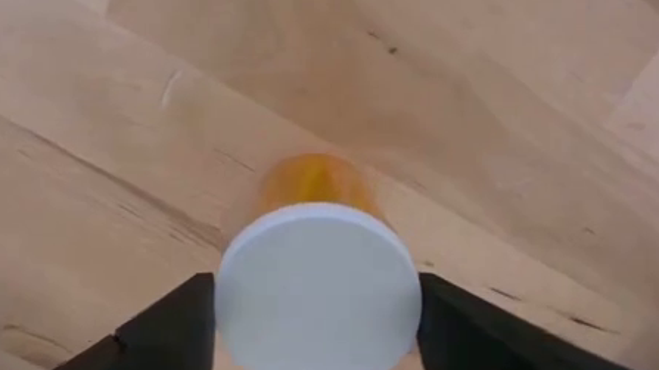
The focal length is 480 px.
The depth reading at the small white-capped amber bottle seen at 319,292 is 9.7 centimetres.
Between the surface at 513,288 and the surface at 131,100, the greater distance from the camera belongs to the surface at 513,288.
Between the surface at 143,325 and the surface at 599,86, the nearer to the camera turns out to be the surface at 143,325.
